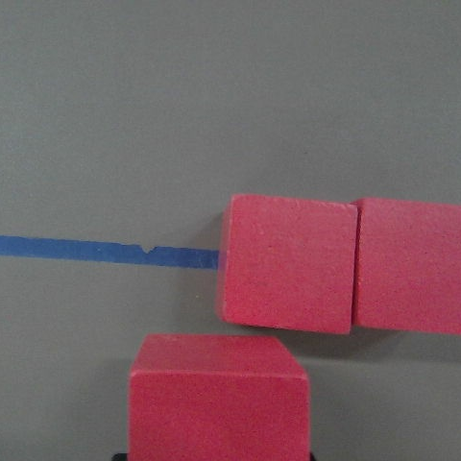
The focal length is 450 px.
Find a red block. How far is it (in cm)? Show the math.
Pixel: (213, 398)
Endpoints: (130, 397), (308, 397)
Apparent span = 308 - 130 = 178 px
Actual span ≈ 5.2 cm
Distance from the camera = focal length × actual span / apparent span = 450 × 5.2 / 178 = 13.1 cm
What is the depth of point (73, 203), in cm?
22.5
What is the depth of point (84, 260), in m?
0.222
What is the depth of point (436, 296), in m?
0.170
